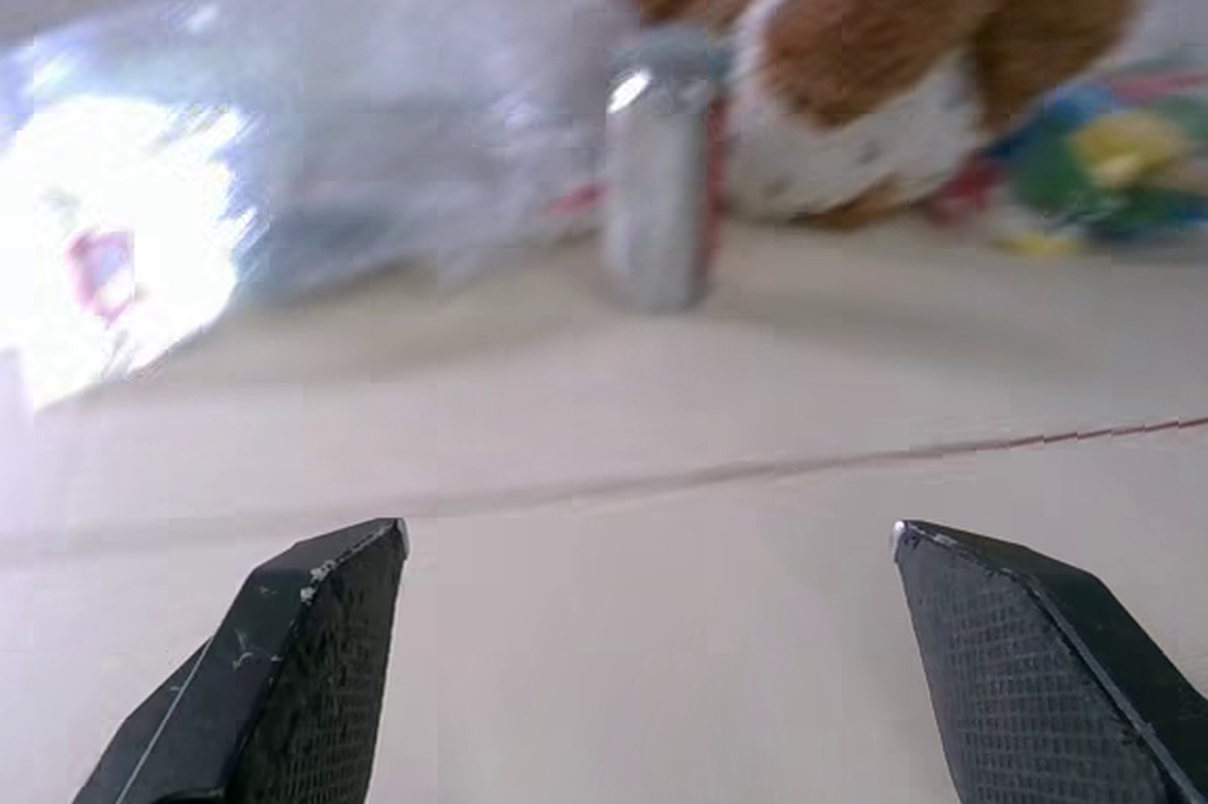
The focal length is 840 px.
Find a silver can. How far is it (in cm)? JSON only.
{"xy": [668, 114], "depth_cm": 31.0}
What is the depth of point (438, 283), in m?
0.370
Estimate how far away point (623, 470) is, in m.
0.270
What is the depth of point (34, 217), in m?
0.344
